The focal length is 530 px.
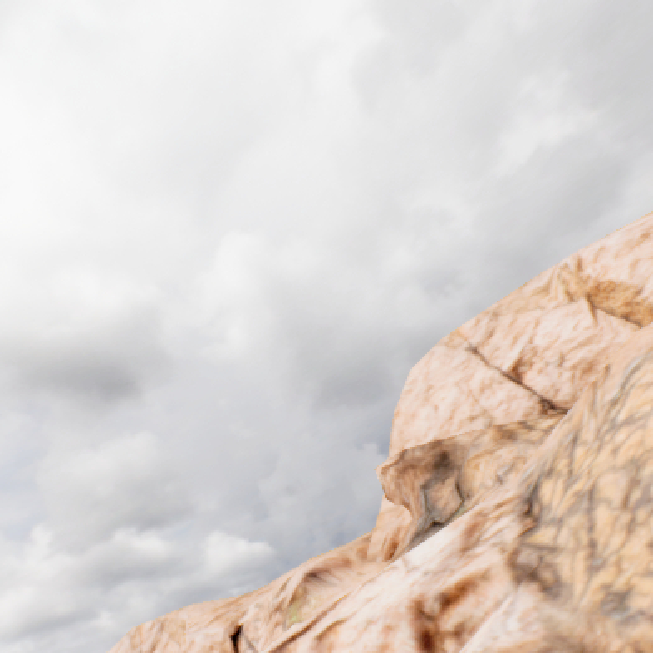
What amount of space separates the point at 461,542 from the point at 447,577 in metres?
1.43

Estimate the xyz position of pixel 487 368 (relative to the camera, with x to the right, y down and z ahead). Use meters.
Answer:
(10.79, 3.07, 37.37)

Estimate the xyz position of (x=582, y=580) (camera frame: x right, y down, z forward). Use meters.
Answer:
(5.13, 5.21, 10.90)

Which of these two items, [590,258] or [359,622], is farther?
[590,258]

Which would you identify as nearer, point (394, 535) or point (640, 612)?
point (640, 612)

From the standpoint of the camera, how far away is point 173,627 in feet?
143

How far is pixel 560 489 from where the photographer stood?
13.2 metres

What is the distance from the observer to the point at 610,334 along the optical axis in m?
30.9

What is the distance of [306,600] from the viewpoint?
3103 centimetres

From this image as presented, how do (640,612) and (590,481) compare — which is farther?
(590,481)

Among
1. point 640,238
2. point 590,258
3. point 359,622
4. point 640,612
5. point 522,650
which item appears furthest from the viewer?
point 590,258

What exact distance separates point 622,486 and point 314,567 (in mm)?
26529

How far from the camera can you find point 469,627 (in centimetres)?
1214

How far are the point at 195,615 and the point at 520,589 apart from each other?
122ft

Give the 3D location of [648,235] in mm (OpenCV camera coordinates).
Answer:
(16562, -4509, 30004)

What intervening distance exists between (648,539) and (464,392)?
2750 centimetres

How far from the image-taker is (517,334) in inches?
1477

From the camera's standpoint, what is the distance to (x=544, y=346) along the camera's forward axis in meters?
34.9

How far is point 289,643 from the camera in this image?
45.5 feet

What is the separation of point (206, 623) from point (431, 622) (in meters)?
31.8

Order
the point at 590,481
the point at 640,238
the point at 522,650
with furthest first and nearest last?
the point at 640,238
the point at 590,481
the point at 522,650

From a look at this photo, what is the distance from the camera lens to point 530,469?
606 inches

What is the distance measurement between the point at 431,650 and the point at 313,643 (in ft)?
10.6
